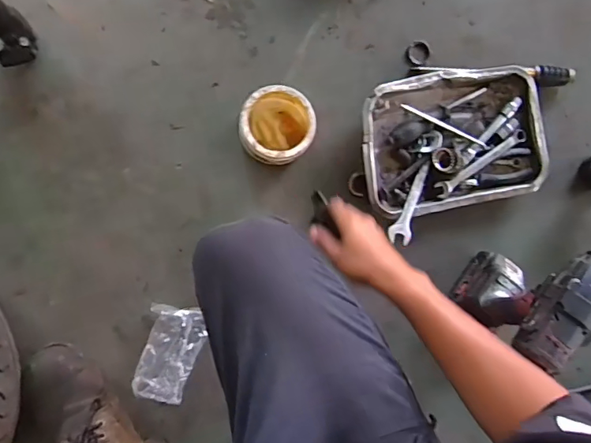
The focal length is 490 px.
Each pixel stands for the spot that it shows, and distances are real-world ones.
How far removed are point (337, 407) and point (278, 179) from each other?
417 millimetres

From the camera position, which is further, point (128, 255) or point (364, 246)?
point (128, 255)

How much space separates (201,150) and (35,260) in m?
0.28

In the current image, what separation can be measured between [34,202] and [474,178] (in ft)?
2.19

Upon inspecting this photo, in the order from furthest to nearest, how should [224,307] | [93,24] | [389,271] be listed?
[93,24] → [389,271] → [224,307]

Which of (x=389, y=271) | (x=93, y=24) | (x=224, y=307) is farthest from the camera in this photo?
(x=93, y=24)

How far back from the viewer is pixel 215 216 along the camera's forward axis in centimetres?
73.5

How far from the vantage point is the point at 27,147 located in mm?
739

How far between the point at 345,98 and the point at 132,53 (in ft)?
1.06

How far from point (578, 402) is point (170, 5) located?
0.72 meters

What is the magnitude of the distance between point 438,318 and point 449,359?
4.3 cm

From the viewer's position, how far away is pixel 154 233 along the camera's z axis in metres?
0.75

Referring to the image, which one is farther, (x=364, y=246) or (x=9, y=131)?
(x=9, y=131)

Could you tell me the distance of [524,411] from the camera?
0.45 meters

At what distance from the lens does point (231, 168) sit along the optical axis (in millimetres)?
741

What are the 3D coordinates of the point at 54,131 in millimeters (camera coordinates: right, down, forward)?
(-349, -132, 744)

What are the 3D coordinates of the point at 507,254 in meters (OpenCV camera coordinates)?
(0.357, 0.055, 0.801)

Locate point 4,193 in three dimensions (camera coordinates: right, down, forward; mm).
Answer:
(-414, -40, 736)

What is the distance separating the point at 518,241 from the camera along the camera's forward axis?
804mm

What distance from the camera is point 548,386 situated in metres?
0.45

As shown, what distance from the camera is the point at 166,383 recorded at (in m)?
0.71

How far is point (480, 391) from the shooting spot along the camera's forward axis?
0.48 meters

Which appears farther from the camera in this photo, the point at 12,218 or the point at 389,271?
the point at 12,218
